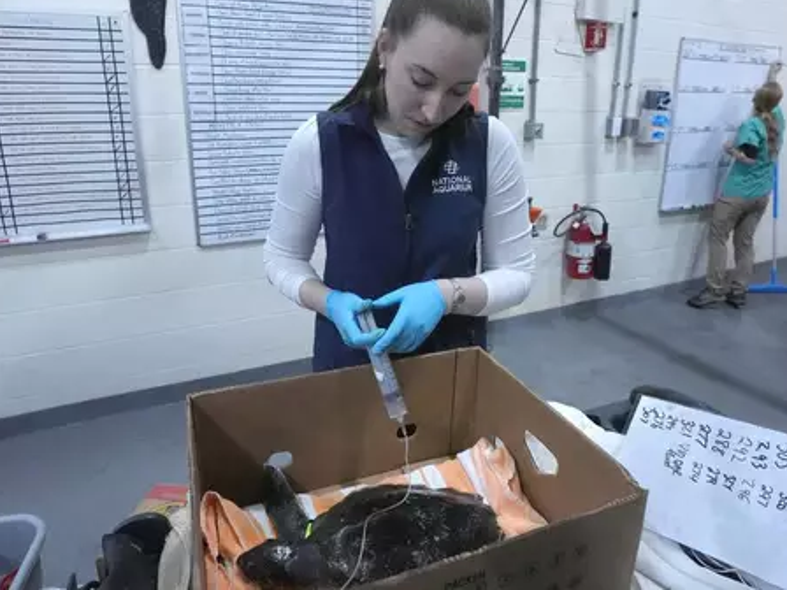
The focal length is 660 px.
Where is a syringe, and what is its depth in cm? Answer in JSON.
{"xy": [385, 374], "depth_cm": 95.5}
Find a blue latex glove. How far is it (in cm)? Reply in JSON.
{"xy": [411, 316], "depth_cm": 99.0}
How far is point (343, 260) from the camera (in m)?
1.09
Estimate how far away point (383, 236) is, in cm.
106.9
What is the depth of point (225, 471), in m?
0.93
